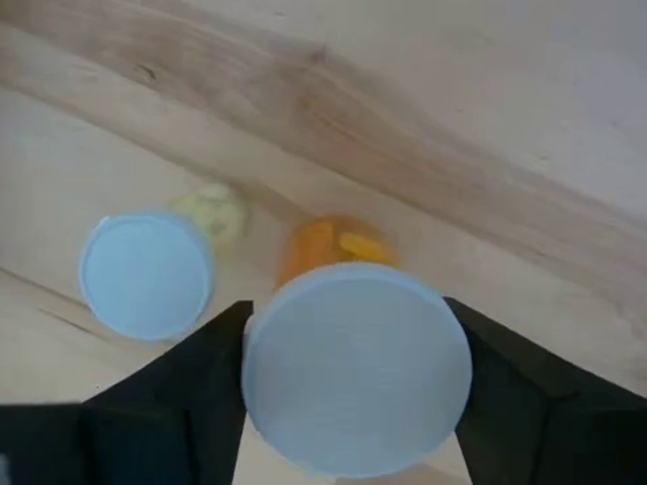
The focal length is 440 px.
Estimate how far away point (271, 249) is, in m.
0.14
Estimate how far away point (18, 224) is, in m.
0.14
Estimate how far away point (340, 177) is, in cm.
13.5
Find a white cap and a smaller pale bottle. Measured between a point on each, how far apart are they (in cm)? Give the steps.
White cap: pixel (353, 367), depth ≈ 7.8 cm
Smaller pale bottle: pixel (148, 274), depth ≈ 8.2 cm
Difference across the image ≈ 4.2 cm
Depth difference = 8.2 − 7.8 = 0.4 cm
Straight-line distance = √(difference across the image² + depth difference²) = √(4.2² + 0.4²) = 4.2 cm
